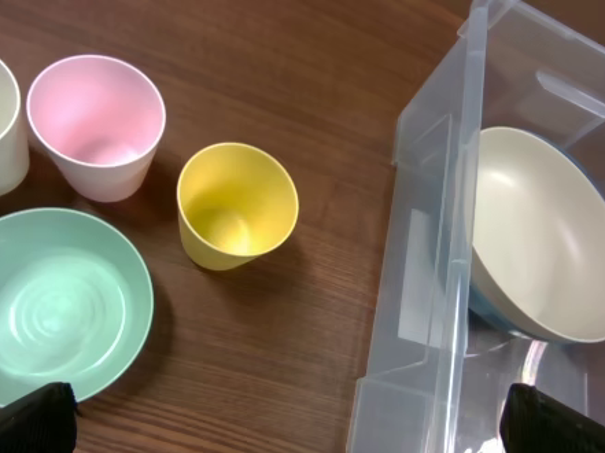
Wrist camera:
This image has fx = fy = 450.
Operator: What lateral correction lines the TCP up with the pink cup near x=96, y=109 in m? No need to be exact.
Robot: 0.14 m left
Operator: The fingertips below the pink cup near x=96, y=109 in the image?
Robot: Yes
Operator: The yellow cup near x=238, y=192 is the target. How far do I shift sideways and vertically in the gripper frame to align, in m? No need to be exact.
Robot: 0.04 m left / 0.04 m down
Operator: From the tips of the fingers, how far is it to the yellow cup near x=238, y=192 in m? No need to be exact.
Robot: 0.26 m
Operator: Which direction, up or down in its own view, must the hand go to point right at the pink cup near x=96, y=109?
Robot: Up
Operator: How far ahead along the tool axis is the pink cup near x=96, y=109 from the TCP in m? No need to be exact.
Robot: 0.25 m
